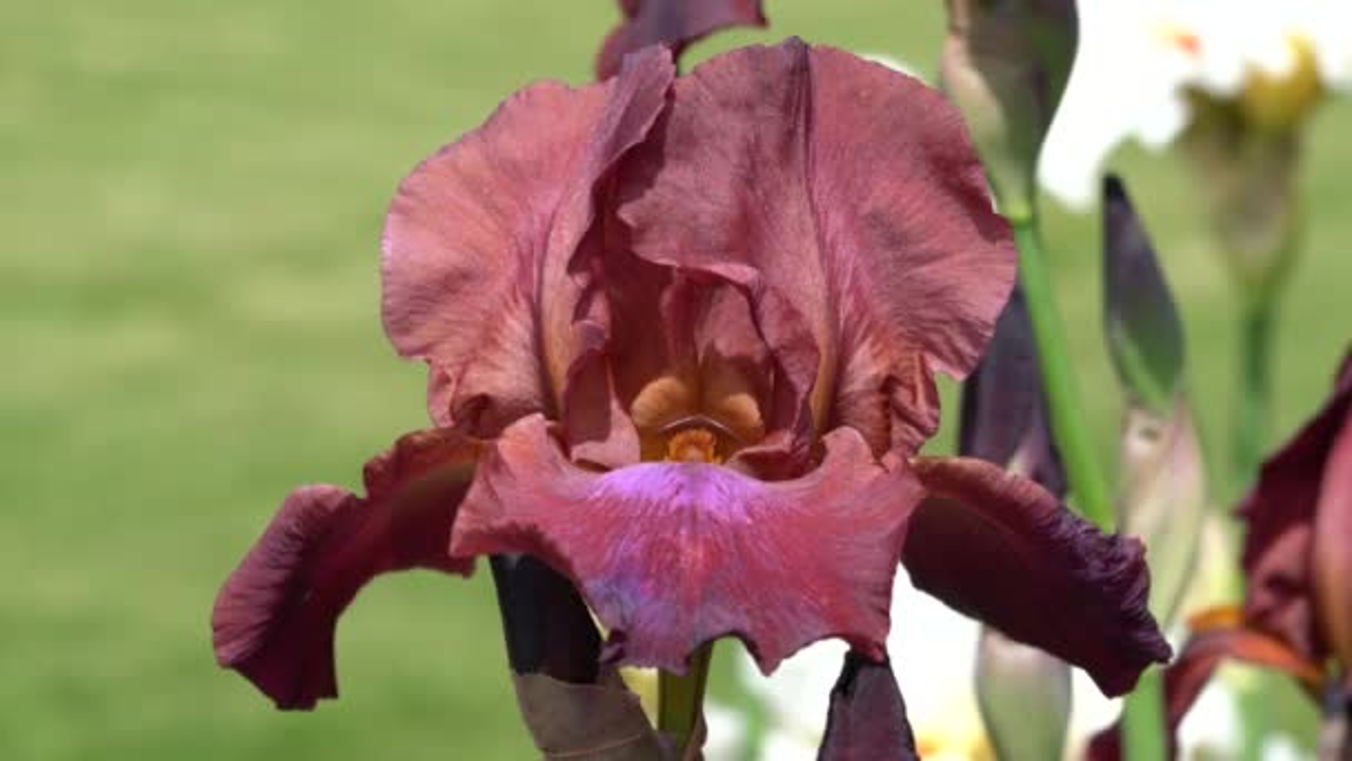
The green stem seen at [1061, 379] is how far from the camera?
approximately 649 mm

Tell me how far it is between the bearded iris flower seen at [701, 381] and the green stem seen at [1061, 379].
approximately 74 mm

